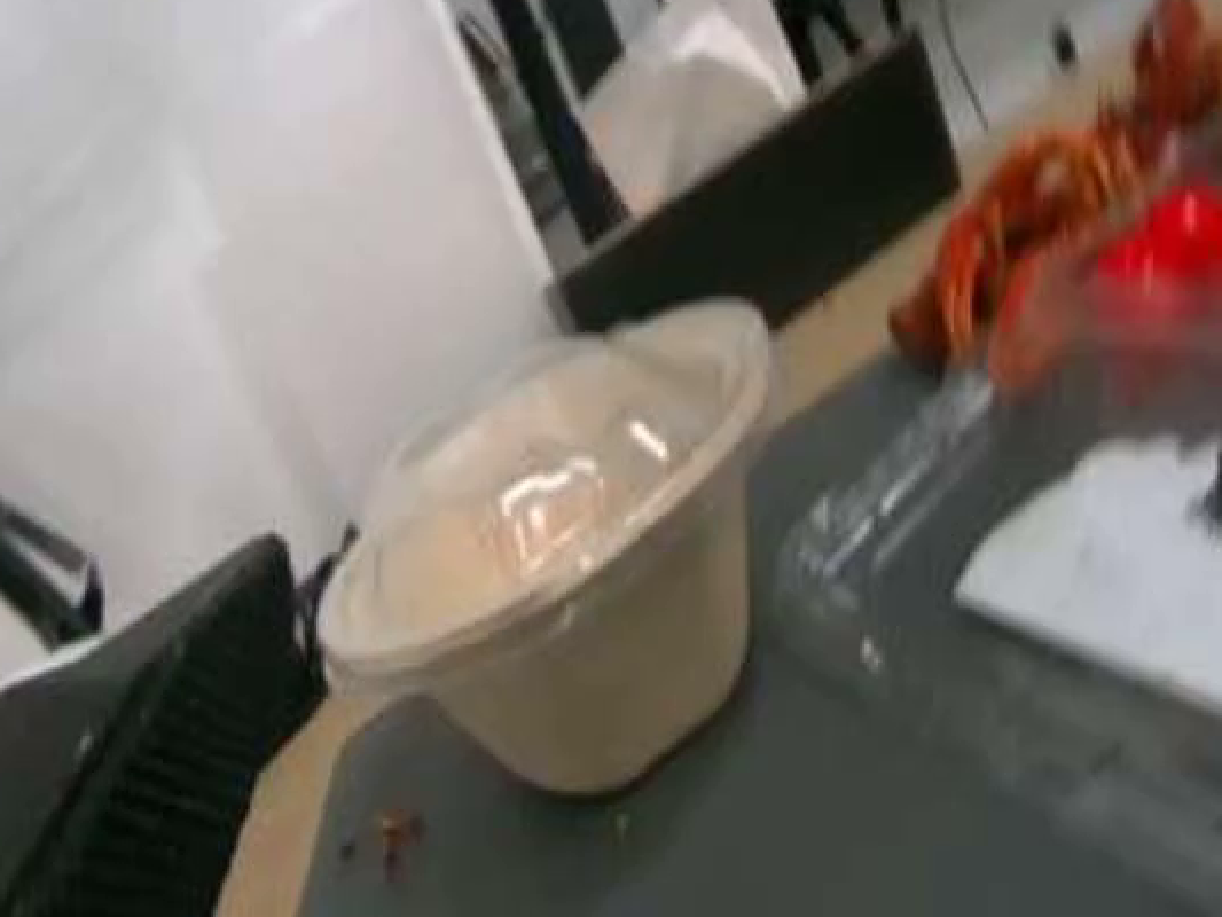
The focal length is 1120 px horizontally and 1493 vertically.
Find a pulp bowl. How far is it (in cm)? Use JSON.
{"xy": [567, 588], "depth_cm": 25.0}
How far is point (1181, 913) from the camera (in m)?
0.18
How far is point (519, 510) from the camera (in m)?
0.40
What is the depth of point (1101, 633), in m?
0.24
